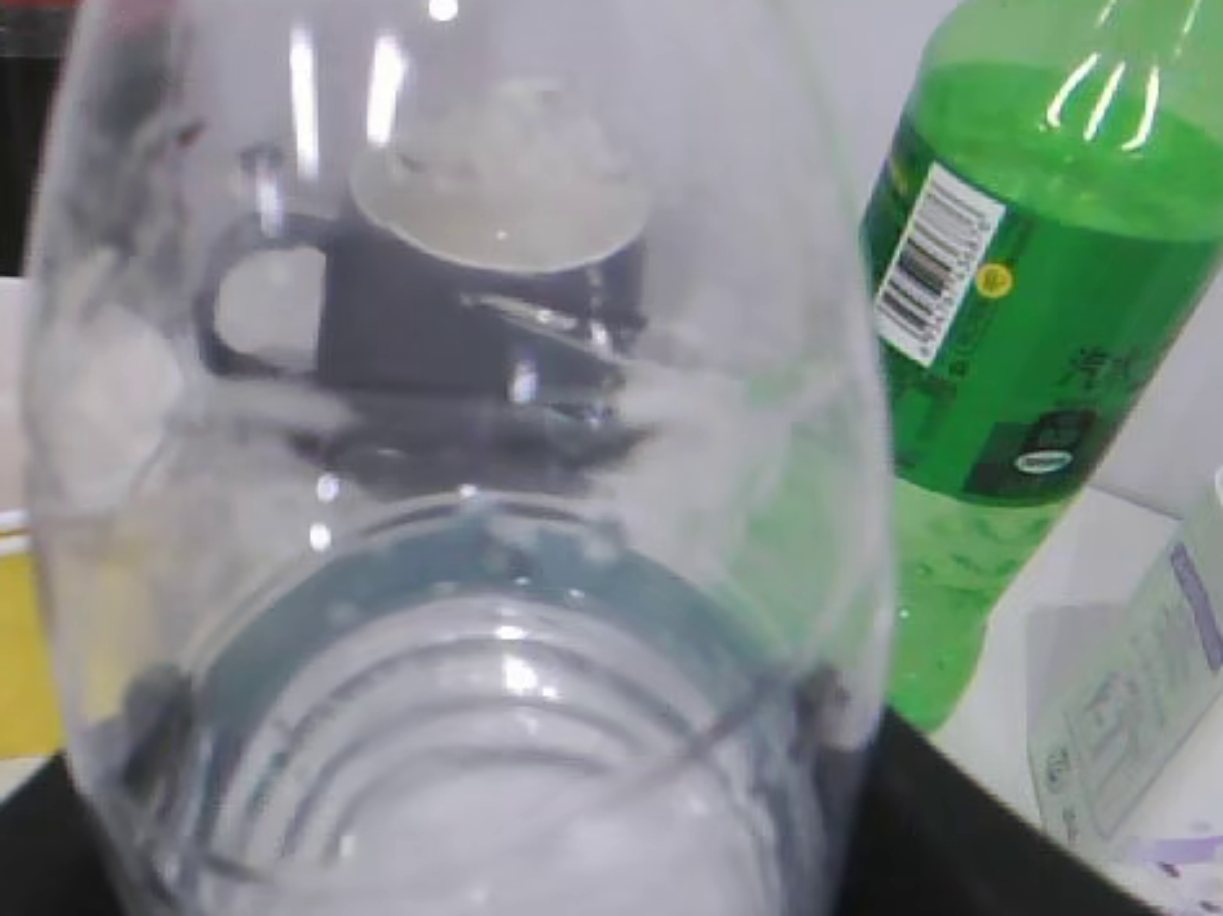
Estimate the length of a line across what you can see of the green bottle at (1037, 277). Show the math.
Actual size ≈ 5.8 cm
Endpoints: (877, 180), (1164, 354)
Size in pixels = √((1164 - 877)² + (354 - 180)²) = 336 px
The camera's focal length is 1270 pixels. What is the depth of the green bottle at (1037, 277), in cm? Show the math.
Distance = focal length × actual size / size in pixels = 1270 × 5.8 / 336 = 21.9 cm
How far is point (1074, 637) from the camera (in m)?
0.346
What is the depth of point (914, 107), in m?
0.220
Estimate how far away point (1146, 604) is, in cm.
27.4
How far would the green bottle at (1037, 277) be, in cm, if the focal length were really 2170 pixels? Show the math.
Distance = focal length × actual size / size in pixels = 2170 × 5.8 / 336 = 37.5 cm
